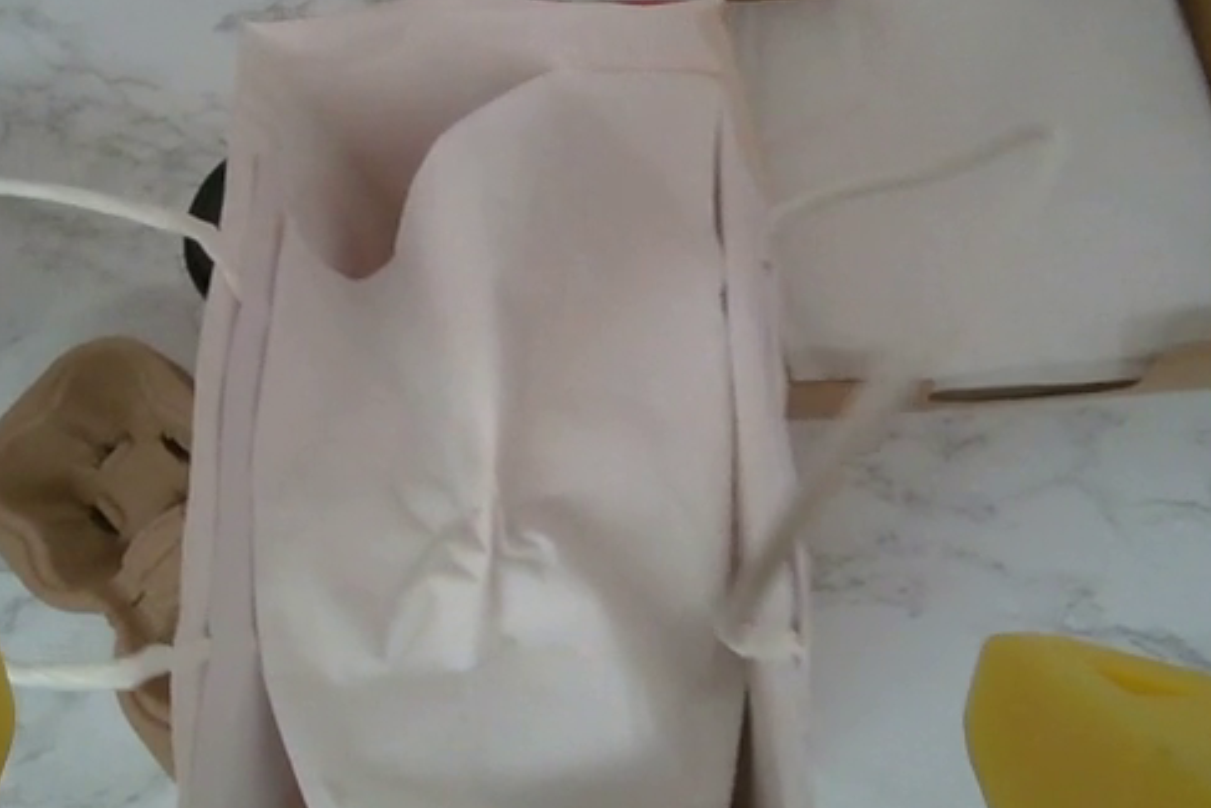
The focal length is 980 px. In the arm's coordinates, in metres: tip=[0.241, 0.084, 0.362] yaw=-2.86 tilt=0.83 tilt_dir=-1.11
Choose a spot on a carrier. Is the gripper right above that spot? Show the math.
Carrier: at (73, 468)
Where the gripper would land: (613, 693)
Error right in the image ≈ -0.256 m
Error up in the image ≈ 0.096 m
Image right, in the arm's axes = (cos(yaw), sin(yaw)) = (cos(-2.86), sin(-2.86)) = (-0.961, -0.278)
Image up, in the arm's axes = (-sin(yaw), cos(yaw)) = (0.278, -0.961)
Move = error right × image right + error up × image up = -0.256 × (-0.961, -0.278) + 0.096 × (0.278, -0.961) = (0.273, -0.021) m
Target = tip + move = (0.241, 0.084) + (0.273, -0.021) = (0.514, 0.063) m
Distance to move = √(0.273² + (-0.021)²) = 0.274 m
Lined up (within 0.02 m)? 0.274 ≥ 0.02, so no
